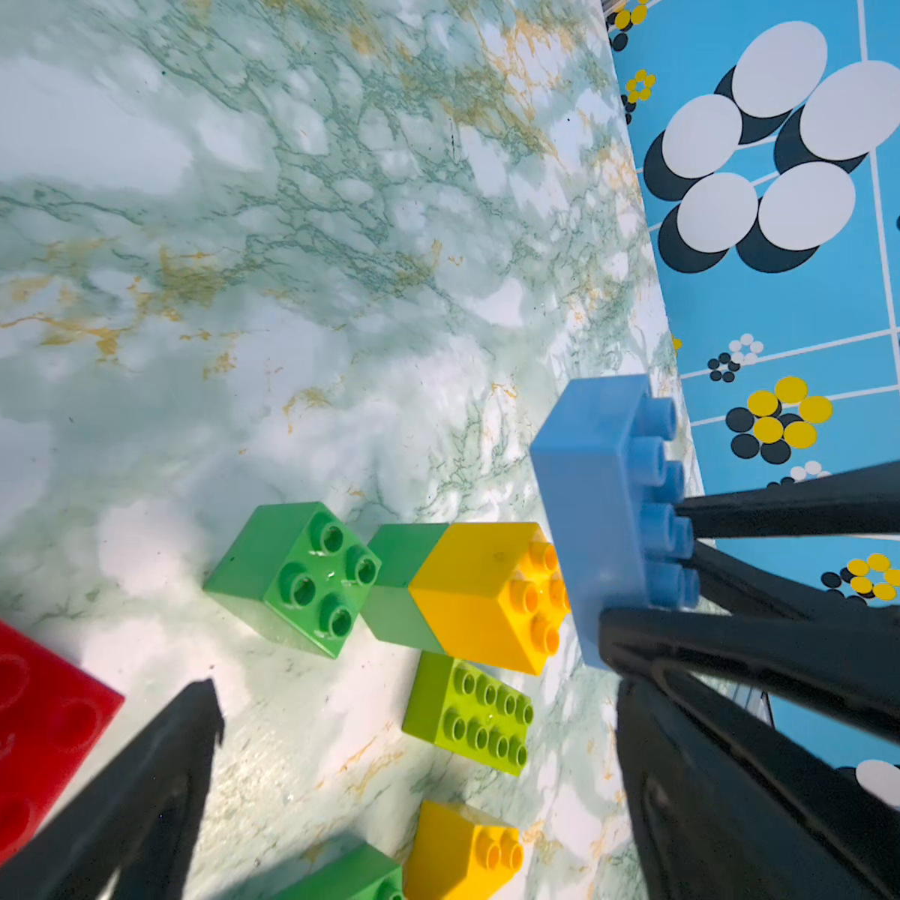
Determine which of the green square brick at (366, 870) and the yellow brick at (491, 598) is closer to the gripper's fingertips and name it.
Answer:
the yellow brick
Across the image, toward the blue brick at (611, 489), which way does the green square brick at (366, 870) need to go? Left or right?
Answer:
right
Seen from the camera, does the blue brick at (611, 489) appear closer or farther than the yellow brick at (491, 598)?
Answer:
closer
In the wrist camera image, which vertical direction is the blue brick at (611, 489) from the green square brick at (366, 870)? Reply with down or up.
Answer:
up
